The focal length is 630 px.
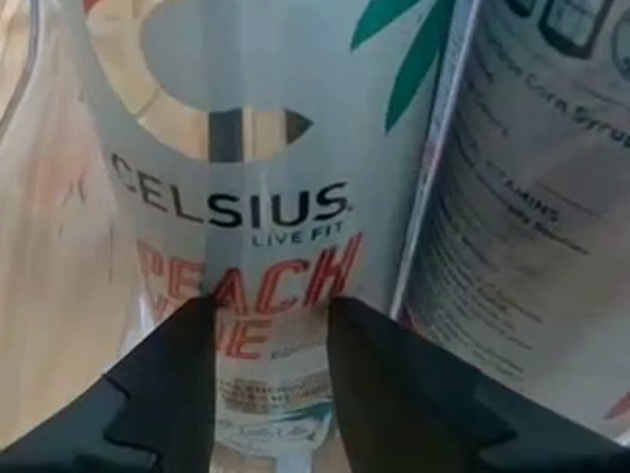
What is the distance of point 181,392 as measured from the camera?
0.069 m

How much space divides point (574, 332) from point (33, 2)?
0.971 feet

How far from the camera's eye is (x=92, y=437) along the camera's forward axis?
0.191 ft

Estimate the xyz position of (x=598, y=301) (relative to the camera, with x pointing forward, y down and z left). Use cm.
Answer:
(9.6, 0.9, -3.9)

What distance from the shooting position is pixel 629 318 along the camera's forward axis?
0.319ft

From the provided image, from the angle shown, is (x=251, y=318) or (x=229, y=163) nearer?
(x=229, y=163)

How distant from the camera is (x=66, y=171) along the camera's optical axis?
23.1cm

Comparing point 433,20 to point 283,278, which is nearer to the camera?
point 433,20

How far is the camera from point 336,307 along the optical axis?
10.3 centimetres

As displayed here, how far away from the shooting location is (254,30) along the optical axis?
0.066m

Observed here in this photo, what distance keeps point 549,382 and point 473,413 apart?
52 millimetres

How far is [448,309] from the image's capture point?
4.70 inches

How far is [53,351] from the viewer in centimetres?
18.7

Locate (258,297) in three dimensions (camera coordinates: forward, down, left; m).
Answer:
(0.102, 0.010, 0.009)

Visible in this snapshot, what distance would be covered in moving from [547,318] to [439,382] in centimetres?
3.5

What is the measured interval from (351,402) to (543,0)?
0.058 meters
